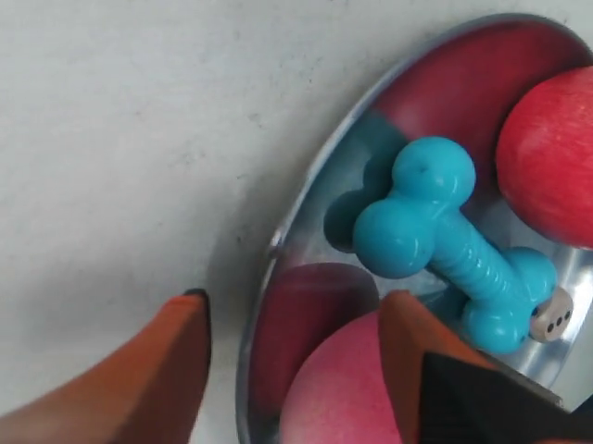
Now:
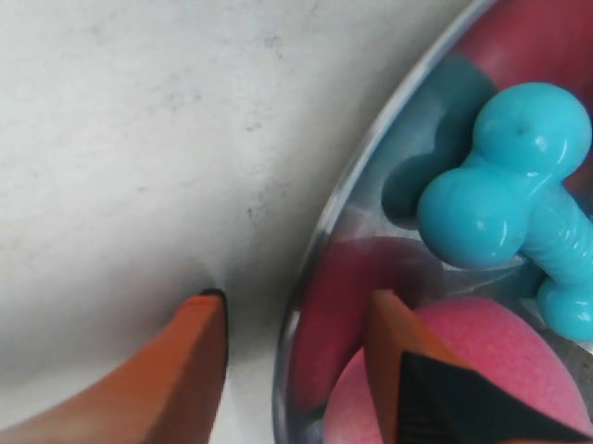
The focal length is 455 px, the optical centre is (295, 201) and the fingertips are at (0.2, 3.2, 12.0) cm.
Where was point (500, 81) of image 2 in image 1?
[410, 136]
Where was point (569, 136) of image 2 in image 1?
[458, 174]
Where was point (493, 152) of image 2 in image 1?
[405, 186]
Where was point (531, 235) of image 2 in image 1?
[440, 251]
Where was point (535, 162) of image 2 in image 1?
[435, 192]
